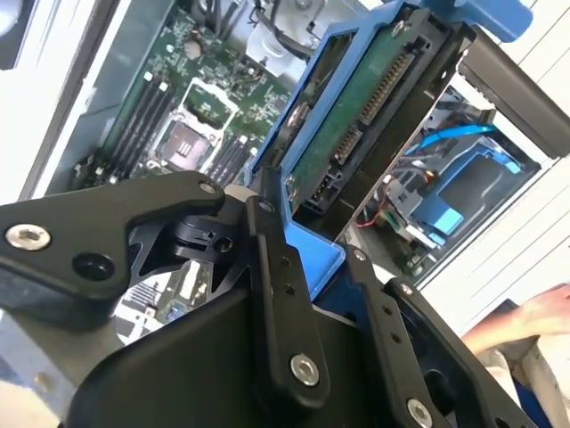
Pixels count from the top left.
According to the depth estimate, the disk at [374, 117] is 130 millimeters from the camera.
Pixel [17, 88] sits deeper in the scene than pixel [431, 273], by 76 millimeters.
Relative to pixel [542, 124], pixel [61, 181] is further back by 85 millimeters.
